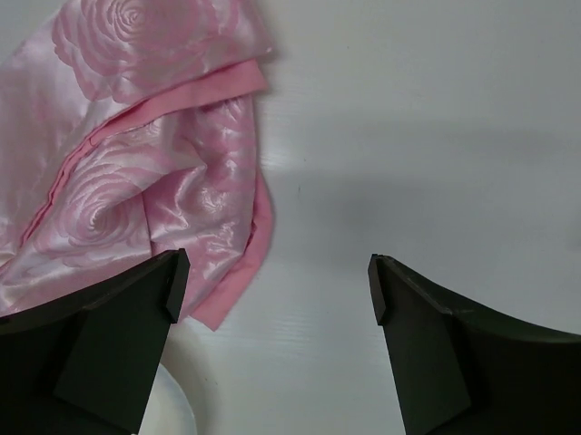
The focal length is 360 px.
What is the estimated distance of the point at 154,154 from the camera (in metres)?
0.258

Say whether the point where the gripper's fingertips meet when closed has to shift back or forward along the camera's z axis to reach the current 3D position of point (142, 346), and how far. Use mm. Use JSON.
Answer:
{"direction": "back", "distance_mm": 35}

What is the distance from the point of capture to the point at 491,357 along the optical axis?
0.207 ft

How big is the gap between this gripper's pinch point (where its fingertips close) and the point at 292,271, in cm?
20.4

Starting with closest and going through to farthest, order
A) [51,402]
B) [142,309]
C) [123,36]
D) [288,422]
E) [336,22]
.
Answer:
1. [51,402]
2. [142,309]
3. [123,36]
4. [336,22]
5. [288,422]

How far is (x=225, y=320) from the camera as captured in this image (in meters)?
0.357

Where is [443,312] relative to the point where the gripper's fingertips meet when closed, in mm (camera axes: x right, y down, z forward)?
(43, 5, -65)

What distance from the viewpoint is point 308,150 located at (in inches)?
13.04

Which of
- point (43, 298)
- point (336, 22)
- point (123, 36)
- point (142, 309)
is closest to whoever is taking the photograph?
point (142, 309)

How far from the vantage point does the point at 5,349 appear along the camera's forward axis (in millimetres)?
61

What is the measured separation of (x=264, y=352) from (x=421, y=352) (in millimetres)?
290

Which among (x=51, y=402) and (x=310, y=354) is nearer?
(x=51, y=402)

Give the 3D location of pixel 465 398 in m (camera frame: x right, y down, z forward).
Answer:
(0.036, 0.037, 0.072)

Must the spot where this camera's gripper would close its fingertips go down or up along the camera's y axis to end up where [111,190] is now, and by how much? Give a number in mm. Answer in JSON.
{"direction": "up", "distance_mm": 38}

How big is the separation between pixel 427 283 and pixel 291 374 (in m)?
0.297

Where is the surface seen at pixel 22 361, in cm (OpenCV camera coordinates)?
(-4.9, 2.6, 6.4)

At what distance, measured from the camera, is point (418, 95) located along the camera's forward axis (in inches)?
12.56

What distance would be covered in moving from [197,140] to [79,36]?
0.125 m

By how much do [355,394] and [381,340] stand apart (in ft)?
0.221

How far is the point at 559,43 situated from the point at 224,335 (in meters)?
0.407

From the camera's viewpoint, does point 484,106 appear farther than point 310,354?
No

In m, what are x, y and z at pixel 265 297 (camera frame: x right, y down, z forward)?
(-0.025, 0.076, 0.354)

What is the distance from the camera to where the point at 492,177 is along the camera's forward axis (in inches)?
13.00

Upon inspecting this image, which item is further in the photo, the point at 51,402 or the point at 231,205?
the point at 231,205

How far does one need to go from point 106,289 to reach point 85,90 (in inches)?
9.75

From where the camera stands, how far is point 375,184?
1.099 ft

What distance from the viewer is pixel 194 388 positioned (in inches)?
14.80
